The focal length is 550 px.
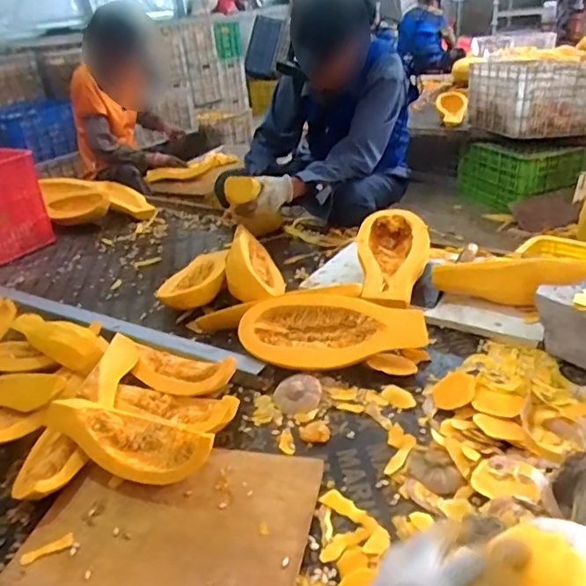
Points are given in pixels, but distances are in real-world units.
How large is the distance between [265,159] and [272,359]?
0.96 meters

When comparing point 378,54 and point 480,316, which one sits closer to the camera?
point 480,316

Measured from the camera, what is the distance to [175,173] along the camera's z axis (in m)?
2.28

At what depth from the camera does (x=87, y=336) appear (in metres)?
1.09

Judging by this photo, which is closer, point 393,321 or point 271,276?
point 393,321

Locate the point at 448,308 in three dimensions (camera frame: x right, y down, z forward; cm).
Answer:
(32.3, 3.2, 113.6)

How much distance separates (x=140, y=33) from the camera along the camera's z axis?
79.87 inches

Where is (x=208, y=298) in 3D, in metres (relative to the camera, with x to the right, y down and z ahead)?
(-0.194, 0.013, 1.250)

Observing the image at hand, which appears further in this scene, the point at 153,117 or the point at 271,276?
the point at 153,117

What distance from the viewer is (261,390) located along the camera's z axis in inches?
39.31

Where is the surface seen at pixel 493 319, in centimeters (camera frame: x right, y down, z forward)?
(39.8, 5.3, 108.5)

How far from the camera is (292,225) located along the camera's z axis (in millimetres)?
1627

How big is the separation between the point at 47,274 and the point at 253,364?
2.723 feet

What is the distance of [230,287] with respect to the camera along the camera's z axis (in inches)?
49.25

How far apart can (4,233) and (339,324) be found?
1.14m

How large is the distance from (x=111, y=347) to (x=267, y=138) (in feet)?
3.24

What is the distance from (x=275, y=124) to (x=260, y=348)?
0.99 m

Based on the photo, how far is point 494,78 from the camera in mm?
2346

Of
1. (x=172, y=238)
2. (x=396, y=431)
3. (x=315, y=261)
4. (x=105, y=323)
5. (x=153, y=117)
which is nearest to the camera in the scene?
(x=396, y=431)

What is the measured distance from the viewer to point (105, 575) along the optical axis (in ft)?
2.24

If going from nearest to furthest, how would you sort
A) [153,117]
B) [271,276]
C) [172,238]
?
[271,276] → [172,238] → [153,117]

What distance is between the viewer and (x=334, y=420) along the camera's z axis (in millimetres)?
908

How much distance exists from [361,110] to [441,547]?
131.7 centimetres
